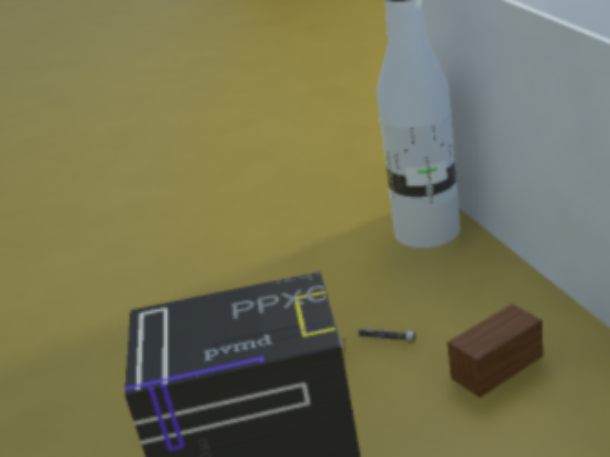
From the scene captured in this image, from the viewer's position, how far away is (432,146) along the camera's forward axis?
750 millimetres

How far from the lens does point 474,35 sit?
2.360ft

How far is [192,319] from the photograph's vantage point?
436 mm

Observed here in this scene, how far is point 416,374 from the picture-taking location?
2.113ft

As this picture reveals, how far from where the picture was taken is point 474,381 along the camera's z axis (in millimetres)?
605

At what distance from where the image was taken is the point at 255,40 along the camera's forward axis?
1392 millimetres

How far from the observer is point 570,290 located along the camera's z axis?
27.15 inches

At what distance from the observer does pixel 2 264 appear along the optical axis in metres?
0.887

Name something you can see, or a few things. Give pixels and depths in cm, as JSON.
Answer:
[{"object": "bottle", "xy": [416, 122], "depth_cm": 73.9}, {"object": "block", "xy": [496, 350], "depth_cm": 60.0}]
